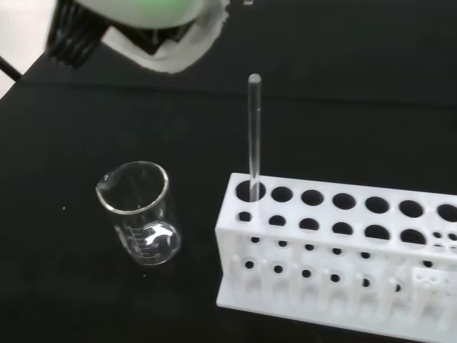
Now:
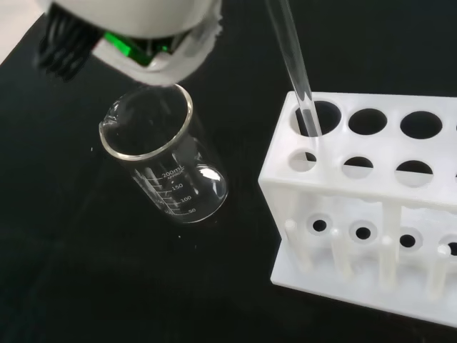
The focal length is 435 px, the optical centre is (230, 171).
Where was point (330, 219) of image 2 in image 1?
[257, 260]
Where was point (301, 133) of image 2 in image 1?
[243, 200]
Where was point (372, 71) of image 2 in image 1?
[281, 160]
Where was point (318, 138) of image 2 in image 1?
[254, 203]
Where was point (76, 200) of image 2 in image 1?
[52, 249]
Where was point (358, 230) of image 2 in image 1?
[275, 267]
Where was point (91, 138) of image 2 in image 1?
[66, 201]
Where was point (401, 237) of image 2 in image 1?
[303, 271]
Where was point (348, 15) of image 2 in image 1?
[263, 120]
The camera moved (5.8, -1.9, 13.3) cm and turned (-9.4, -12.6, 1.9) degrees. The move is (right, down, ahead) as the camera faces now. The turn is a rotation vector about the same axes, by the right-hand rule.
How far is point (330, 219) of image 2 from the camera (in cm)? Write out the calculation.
Same point in image 1: (257, 260)
Lens distortion: small
Without the rotation = (257, 260) rotated by (9.4, 12.6, -1.9) degrees = (356, 187)
Disparity in y = 187 - 219 = -32 px
Pixels from centre = 187 - 171 = 16 px
Depth = (focal length * move down - pixels from centre * move ahead) / disparity = (435 * (-1.9) - 16 * 13.3) / (-32) = (-826.5 - 212.8) / (-32) = -1039.3 / (-32) = 32.5 cm
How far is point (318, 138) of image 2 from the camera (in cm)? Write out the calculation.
Same point in image 1: (254, 203)
Lens distortion: small
Without the rotation = (254, 203) rotated by (9.4, 12.6, -1.9) degrees = (353, 129)
Disparity in x = 353 - 318 = 35 px
Pixels from centre = 353 - 230 = 123 px
Depth = (focal length * move right - pixels from centre * move ahead) / disparity = (435 * 5.8 - 123 * 13.3) / 35 = (2523 - 1635.9) / 35 = 887.1 / 35 = 25.3 cm
